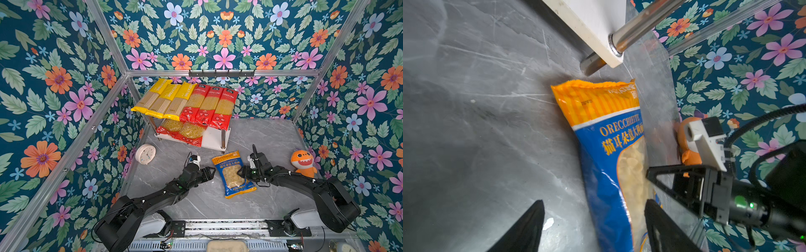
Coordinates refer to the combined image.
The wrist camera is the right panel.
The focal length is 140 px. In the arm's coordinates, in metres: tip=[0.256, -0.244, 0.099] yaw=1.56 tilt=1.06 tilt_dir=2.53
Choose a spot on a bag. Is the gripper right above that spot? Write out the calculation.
Bag: at (606, 153)
Where the gripper would land: (537, 199)
Gap right in the picture ≈ 0.063 m
Gap up in the picture ≈ 0.048 m
Picture right, in the arm's axes = (cos(yaw), sin(yaw)) = (cos(1.56), sin(1.56)) = (0.011, 1.000)
Picture up, in the arm's axes = (-sin(yaw), cos(yaw)) = (-1.000, 0.011)
Move = gap right * picture right + gap up * picture up = 0.063 * (0.011, 1.000) + 0.048 * (-1.000, 0.011) = (-0.047, 0.064) m
Target = tip + move = (0.256, -0.244) + (-0.047, 0.064) = (0.209, -0.180) m
Length of the move = sqrt((-0.047)^2 + 0.064^2) = 0.079 m
Lined up (within 0.02 m)? 0.079 >= 0.02, so no
